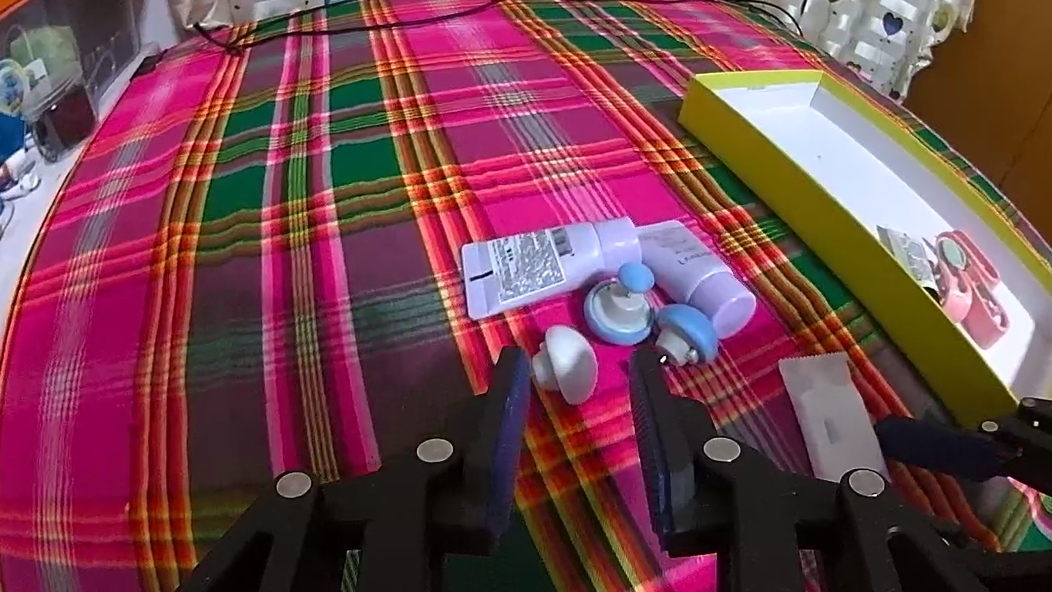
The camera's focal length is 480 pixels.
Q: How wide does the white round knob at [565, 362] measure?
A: 0.022 m
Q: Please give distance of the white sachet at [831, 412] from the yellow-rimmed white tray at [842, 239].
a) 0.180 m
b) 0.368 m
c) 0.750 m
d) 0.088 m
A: d
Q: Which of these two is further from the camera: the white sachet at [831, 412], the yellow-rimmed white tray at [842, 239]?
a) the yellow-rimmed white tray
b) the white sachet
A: a
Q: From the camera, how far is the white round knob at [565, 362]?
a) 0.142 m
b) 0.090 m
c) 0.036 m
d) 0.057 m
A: a
